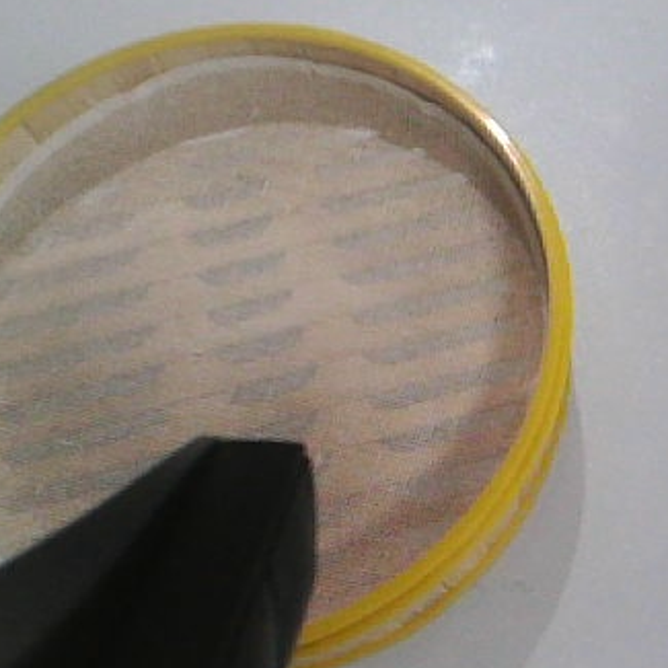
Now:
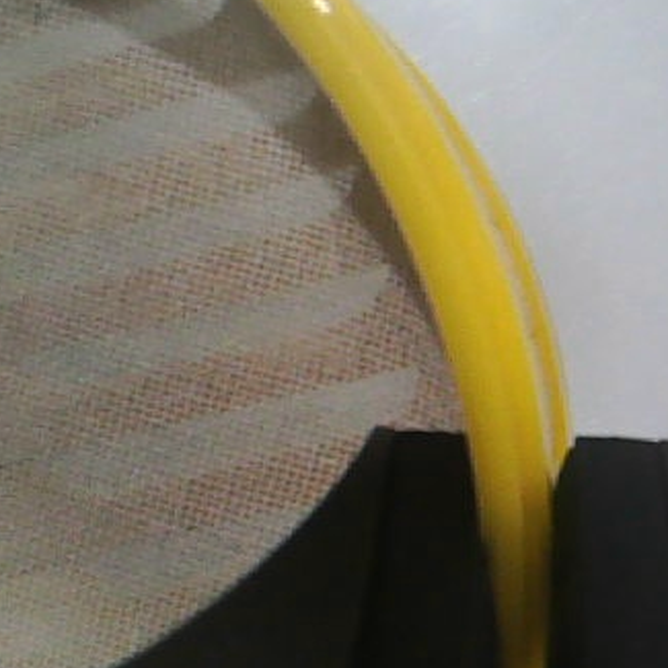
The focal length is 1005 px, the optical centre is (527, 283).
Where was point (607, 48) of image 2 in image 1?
out of view
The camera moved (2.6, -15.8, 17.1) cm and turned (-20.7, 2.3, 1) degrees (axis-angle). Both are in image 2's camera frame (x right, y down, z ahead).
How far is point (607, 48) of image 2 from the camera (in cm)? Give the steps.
Same point in image 1: out of view, so can't triangulate
Depth ~ 20.0 cm
